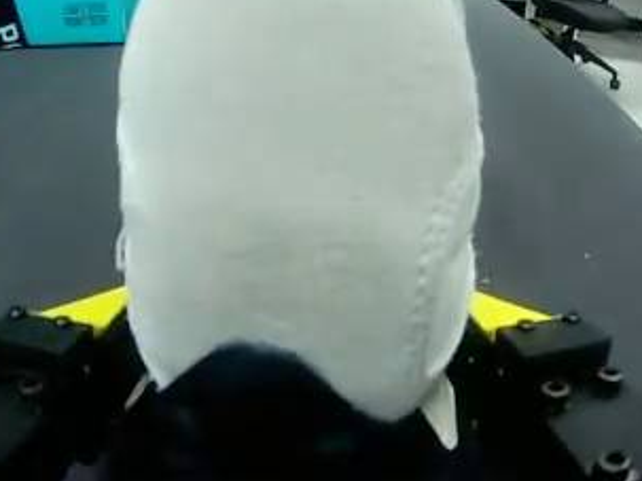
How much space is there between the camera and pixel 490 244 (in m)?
0.179

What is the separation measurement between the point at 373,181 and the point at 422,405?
0.045 metres

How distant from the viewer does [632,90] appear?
2021mm

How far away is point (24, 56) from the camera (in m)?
0.327

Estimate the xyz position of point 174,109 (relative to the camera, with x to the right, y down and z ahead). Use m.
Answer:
(-0.019, -0.016, 0.053)

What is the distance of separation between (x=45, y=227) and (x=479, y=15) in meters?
0.461

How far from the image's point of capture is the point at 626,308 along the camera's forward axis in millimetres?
151

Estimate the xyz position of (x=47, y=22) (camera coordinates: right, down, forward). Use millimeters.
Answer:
(-256, -190, 321)

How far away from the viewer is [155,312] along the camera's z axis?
63 millimetres

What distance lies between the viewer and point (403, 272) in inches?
2.30

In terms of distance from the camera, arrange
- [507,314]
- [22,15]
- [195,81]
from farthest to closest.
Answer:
[22,15] → [507,314] → [195,81]

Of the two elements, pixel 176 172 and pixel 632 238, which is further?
pixel 632 238

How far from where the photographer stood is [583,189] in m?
0.205

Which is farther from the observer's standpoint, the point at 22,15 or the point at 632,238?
the point at 22,15

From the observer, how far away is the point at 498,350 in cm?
7.8

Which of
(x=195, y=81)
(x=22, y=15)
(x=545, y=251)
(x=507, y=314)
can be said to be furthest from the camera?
(x=22, y=15)

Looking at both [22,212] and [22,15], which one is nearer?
[22,212]

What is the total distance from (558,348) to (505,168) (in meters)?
0.168

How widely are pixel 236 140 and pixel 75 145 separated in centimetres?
21.5

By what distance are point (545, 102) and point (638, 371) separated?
211mm

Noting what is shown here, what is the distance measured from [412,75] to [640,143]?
0.929 feet

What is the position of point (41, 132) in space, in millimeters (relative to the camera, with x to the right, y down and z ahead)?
(-172, -58, 230)

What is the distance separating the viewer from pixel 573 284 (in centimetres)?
16.1
